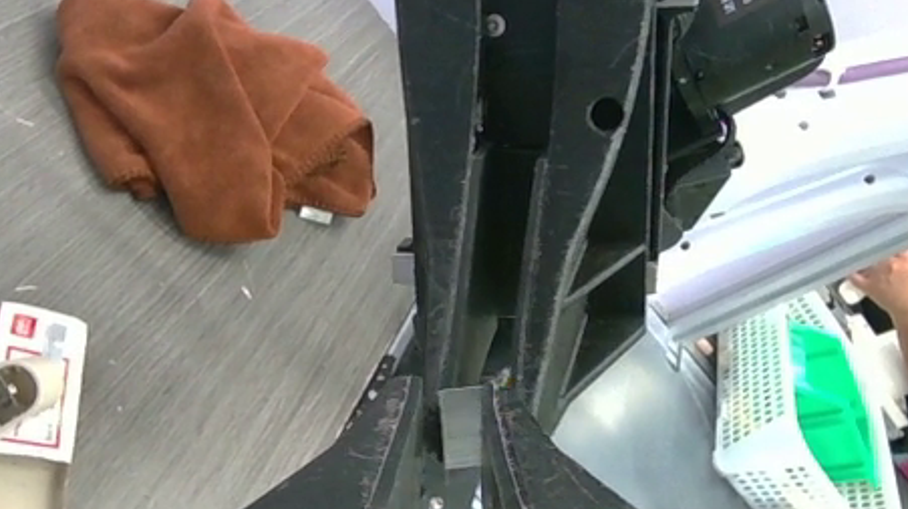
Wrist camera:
Operator: whats the distance to the box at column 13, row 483 from the gripper fingers
Report lengths in metres.
Robot: 0.260 metres.
